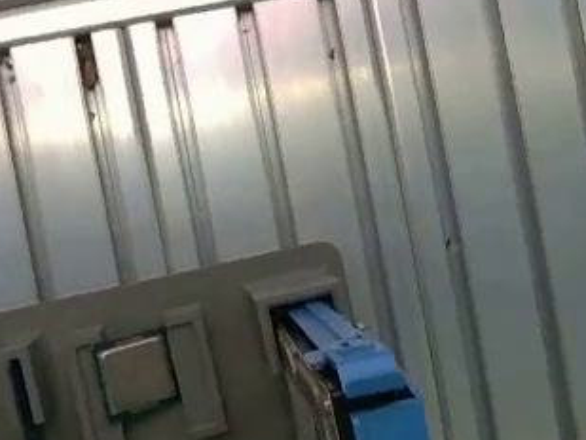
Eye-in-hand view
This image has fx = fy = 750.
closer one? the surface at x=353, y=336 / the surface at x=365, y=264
surface at x=353, y=336
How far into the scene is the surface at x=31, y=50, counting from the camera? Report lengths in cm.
34.8
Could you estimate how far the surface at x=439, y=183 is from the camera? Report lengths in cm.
38.0
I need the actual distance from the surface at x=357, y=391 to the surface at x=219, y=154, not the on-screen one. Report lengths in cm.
18.0
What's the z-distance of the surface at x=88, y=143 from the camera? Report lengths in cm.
35.2
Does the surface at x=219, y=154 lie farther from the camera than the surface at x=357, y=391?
yes
